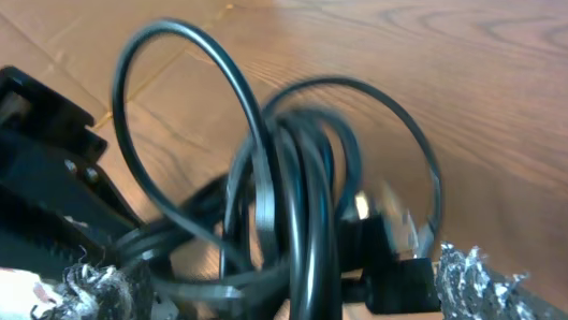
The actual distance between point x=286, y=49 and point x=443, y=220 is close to 51.8 centimeters.
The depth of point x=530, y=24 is 53.4 centimeters.
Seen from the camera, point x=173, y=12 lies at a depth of 96.4 centimeters.
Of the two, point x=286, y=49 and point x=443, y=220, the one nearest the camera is point x=443, y=220.
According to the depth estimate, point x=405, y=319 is 36.6 centimeters from the camera.
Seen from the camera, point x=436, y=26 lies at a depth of 62.0 centimeters.
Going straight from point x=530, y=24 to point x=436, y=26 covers 14.2 centimeters.
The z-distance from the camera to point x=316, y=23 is 79.1 centimeters.
